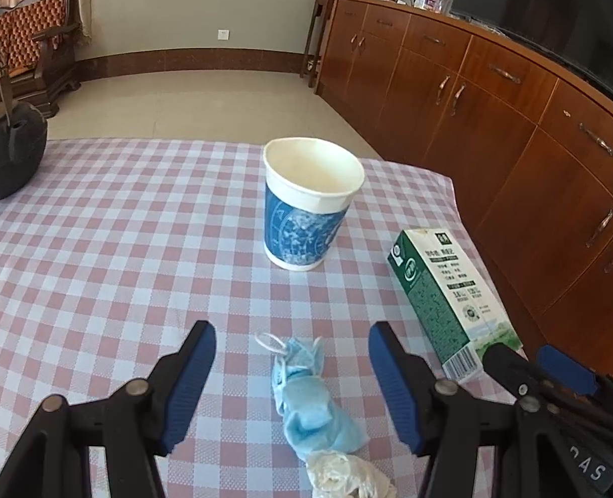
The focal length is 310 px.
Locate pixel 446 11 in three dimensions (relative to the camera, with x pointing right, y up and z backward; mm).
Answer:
(735, 1196, -1090)

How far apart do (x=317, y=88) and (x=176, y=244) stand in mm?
2008

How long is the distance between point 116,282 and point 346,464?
0.20 meters

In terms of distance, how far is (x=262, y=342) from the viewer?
192 mm

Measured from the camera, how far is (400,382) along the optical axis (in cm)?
8.2

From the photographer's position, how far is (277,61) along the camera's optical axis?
2.15 metres

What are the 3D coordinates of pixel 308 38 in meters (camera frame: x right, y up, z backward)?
(0.036, 1.651, -2.007)

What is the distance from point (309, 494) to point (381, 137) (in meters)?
1.47

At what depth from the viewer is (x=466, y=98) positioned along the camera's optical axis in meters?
0.88

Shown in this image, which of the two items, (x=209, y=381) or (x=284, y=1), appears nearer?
(x=209, y=381)

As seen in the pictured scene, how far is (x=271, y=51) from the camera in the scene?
206.8 centimetres

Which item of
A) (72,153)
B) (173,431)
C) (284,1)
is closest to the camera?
(173,431)

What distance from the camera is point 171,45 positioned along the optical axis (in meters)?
1.77

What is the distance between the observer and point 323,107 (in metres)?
1.76

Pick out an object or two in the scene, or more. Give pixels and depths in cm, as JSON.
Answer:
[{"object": "tabletop", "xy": [47, 258], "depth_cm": 19.2}, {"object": "paper cup", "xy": [305, 203], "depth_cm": 18.2}, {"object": "crumpled blue face mask", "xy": [311, 401], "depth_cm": 12.8}]

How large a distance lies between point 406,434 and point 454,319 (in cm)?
13.9

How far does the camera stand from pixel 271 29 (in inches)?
75.90

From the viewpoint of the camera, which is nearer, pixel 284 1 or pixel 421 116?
pixel 421 116
